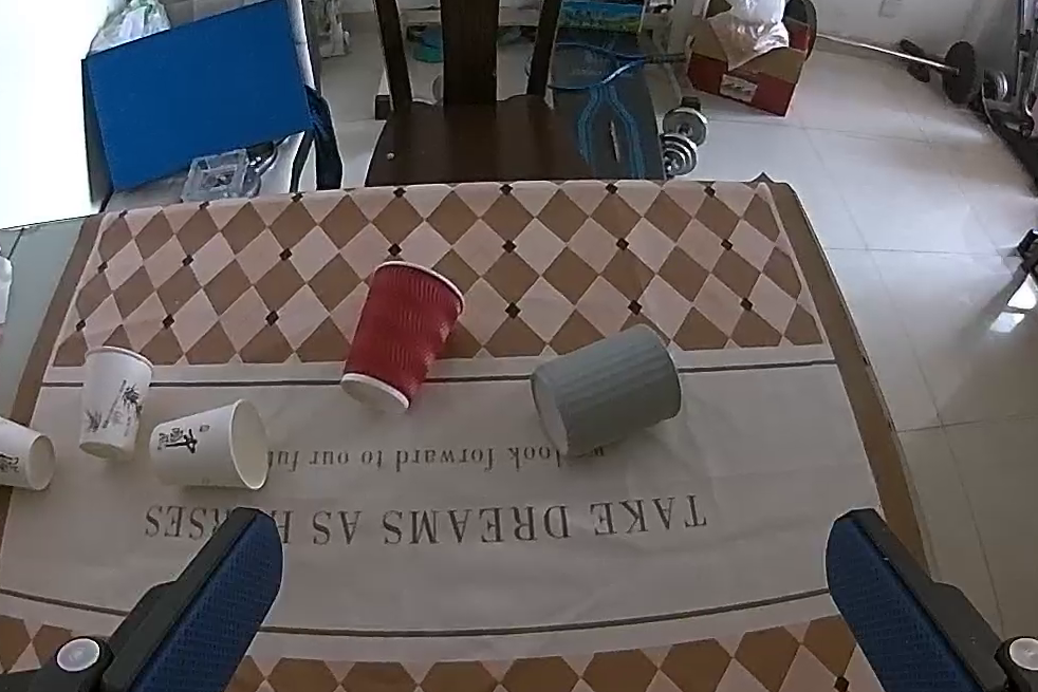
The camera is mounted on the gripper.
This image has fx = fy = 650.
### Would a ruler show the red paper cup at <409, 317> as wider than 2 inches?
Yes

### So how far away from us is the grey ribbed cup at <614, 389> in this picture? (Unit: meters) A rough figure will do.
0.51 meters.

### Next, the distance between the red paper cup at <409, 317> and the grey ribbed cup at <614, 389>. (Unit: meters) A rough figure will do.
I'd say 0.18 meters.

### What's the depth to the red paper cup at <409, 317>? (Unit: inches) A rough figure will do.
It's roughly 21 inches from the lens.

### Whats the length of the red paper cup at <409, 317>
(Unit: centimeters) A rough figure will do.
It measures roughly 13 centimeters.

